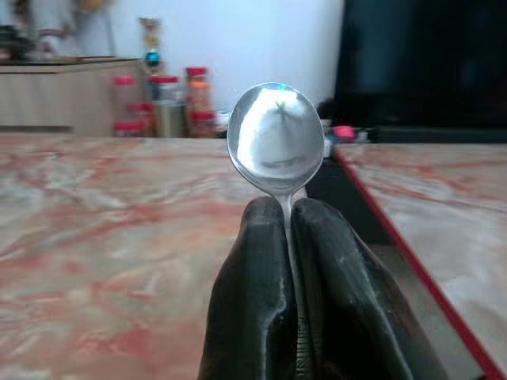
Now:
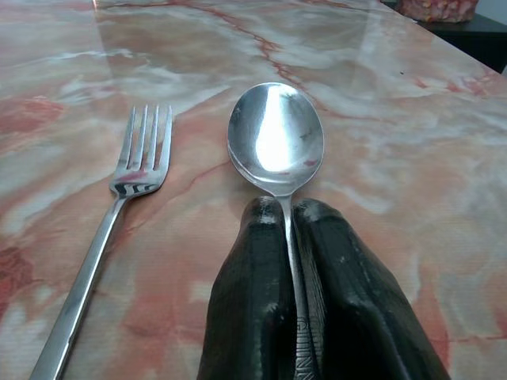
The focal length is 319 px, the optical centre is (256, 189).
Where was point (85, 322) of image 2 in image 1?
out of view
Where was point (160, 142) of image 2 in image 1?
out of view
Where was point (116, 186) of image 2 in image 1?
out of view
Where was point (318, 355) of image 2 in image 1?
on the gripper
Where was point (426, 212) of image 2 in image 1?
out of view
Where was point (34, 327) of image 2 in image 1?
out of view
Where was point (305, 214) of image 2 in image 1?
on the gripper
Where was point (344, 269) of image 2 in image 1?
on the gripper
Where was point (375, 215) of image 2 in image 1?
out of view
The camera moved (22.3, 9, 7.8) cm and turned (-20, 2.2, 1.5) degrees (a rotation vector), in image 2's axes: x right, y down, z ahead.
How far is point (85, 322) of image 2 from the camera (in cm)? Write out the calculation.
In image 1: out of view, so can't triangulate
Depth by eye ≈ 9.2 cm
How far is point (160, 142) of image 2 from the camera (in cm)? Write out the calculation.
In image 1: out of view, so can't triangulate
Depth by eye ≈ 15.8 cm
